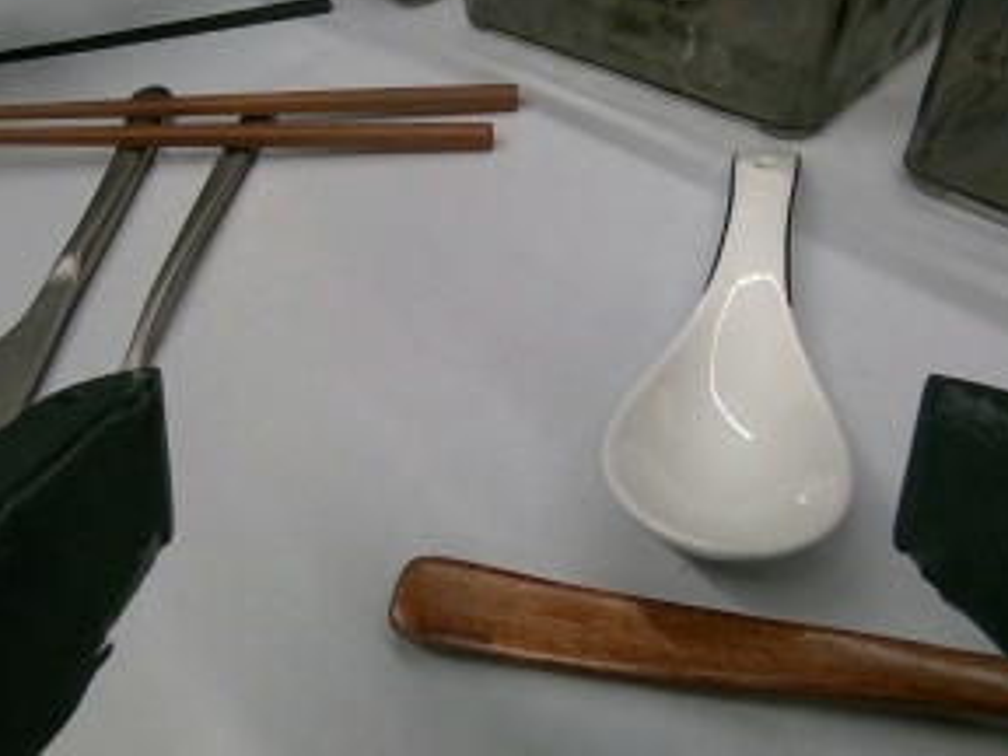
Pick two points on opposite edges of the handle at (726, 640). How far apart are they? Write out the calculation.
True size ~ 1.1 cm
Edges: (719, 687), (731, 615)
Apparent size = sqrt((731 - 719)**2 + (687 - 615)**2) = 73 px
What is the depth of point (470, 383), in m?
0.177
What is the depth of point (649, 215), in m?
0.204
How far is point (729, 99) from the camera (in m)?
0.221
